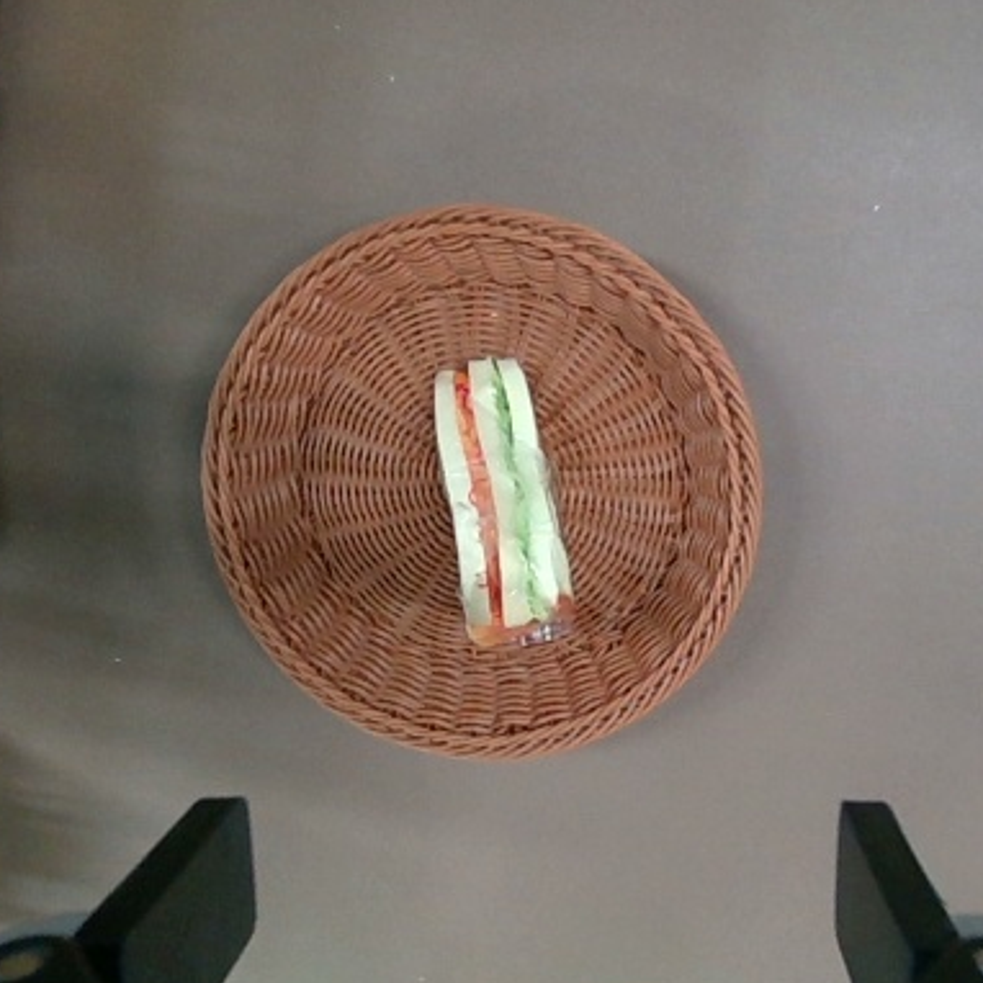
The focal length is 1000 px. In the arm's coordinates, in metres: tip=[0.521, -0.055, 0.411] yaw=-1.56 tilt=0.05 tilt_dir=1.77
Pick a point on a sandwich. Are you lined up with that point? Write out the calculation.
Sandwich: pixel (497, 479)
Going straight down, the gripper lands at: (638, 463)
Gap right in the image ≈ -0.065 m
Gap up in the image ≈ 0.003 m
Image right, in the arm's axes = (cos(yaw), sin(yaw)) = (cos(-1.56), sin(-1.56)) = (0.011, -1.000)
Image up, in the arm's axes = (-sin(yaw), cos(yaw)) = (1.000, 0.011)
Move = gap right × image right + gap up × image up = -0.065 × (0.011, -1.000) + 0.003 × (1.000, 0.011) = (0.002, 0.065) m
New position = tip + move = (0.521, -0.055) + (0.002, 0.065) = (0.523, 0.010) m
Distance to move = √(0.002² + 0.065²) = 0.065 m
Lined up (within 0.02 m)? 0.065 ≥ 0.02, so no
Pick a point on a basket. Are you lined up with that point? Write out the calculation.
Basket: pixel (325, 505)
Going straight down, the gripper lands at: (638, 463)
Gap right in the image ≈ -0.178 m
Gap up in the image ≈ -0.024 m
Image right, in the arm's axes = (cos(yaw), sin(yaw)) = (cos(-1.56), sin(-1.56)) = (0.011, -1.000)
Image up, in the arm's axes = (-sin(yaw), cos(yaw)) = (1.000, 0.011)
Move = gap right × image right + gap up × image up = -0.178 × (0.011, -1.000) + (-0.024) × (1.000, 0.011) = (-0.026, 0.178) m
New position = tip + move = (0.521, -0.055) + (-0.026, 0.178) = (0.495, 0.123) m
Distance to move = √((-0.026)² + 0.178²) = 0.180 m
Lined up (within 0.02 m)? 0.180 ≥ 0.02, so no
